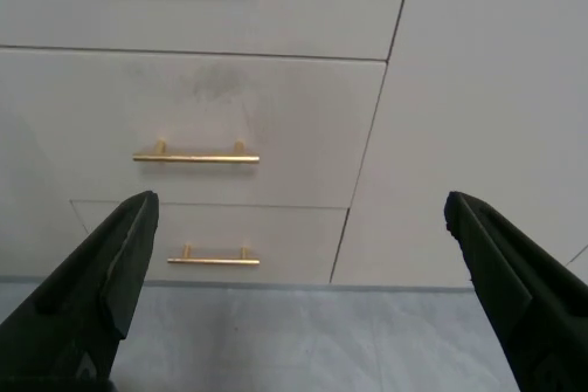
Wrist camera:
Suppose a robot must pull the gold handle, not push it, so it lines up with the image centre. Which side of the gold handle should the gripper hold, left or right?
Right

If x were measured leftward from the right edge, which of the gold handle and the image centre would have the higher x, the centre or the object?
The object

